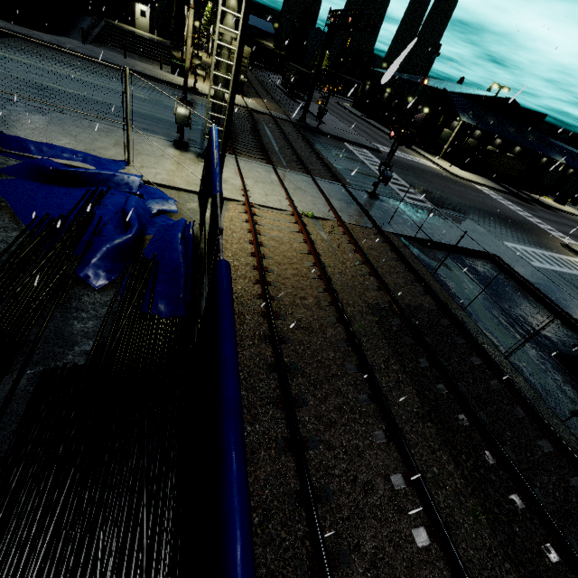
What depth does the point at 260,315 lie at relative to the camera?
699cm

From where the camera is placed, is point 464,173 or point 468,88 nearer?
point 464,173

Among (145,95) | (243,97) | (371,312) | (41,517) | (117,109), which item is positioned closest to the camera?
(41,517)

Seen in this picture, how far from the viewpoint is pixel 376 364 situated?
7.01m

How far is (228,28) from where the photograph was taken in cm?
1052

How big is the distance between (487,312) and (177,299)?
1200 cm

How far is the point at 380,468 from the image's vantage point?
512 centimetres

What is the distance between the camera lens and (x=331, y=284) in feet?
28.5

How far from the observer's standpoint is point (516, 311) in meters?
12.9

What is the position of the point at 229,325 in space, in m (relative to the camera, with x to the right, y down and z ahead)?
(-0.51, 0.32, 2.50)

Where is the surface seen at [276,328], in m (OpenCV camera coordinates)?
(-0.28, 0.90, 6.59)

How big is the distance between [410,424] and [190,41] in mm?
15578

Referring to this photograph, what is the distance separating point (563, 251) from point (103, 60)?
4059 cm

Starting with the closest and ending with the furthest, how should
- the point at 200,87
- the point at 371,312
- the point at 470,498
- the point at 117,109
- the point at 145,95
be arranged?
the point at 470,498, the point at 371,312, the point at 117,109, the point at 145,95, the point at 200,87

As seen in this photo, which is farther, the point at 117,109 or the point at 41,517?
the point at 117,109

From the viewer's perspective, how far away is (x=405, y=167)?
101 feet

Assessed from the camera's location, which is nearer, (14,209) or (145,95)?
(14,209)

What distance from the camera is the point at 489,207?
28.7 m

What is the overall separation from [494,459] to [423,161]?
135ft

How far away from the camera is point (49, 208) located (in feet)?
25.5

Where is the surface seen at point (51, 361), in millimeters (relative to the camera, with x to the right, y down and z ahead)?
(-4043, 1235, 4910)

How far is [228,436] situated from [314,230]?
1069 cm

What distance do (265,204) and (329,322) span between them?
658 centimetres
